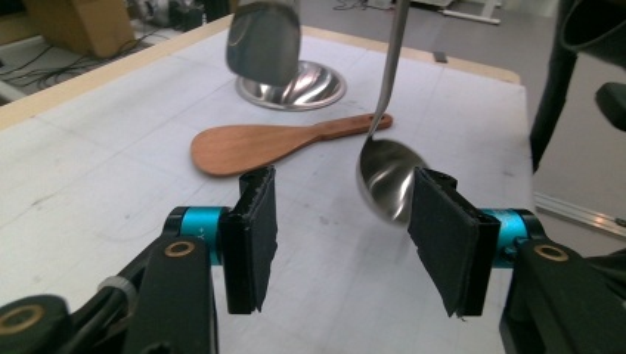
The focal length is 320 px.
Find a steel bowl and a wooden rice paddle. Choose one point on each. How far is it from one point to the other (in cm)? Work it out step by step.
Steel bowl: at (316, 89), depth ≈ 42.0 cm
Wooden rice paddle: at (234, 149), depth ≈ 31.3 cm
Offset across the image ≈ 12.0 cm
Depth offset = 42.0 - 31.3 = 10.7 cm
Straight-line distance = sqrt(offset across the image^2 + depth offset^2) = sqrt(12.0^2 + 10.7^2) = 16.1 cm
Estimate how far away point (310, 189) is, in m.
0.288
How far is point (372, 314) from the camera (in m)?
0.206
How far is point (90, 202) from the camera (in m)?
0.262
